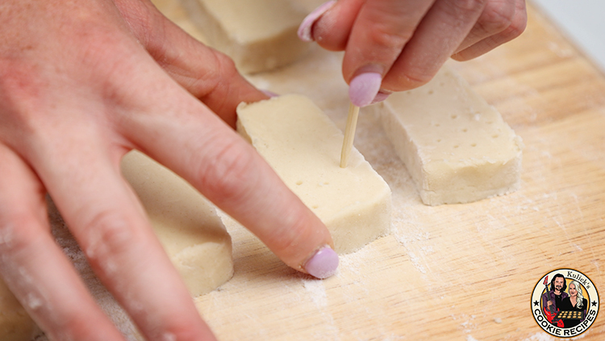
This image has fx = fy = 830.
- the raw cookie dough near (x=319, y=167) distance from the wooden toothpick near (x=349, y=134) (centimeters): 1.3
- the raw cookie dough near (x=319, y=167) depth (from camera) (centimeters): 24.3
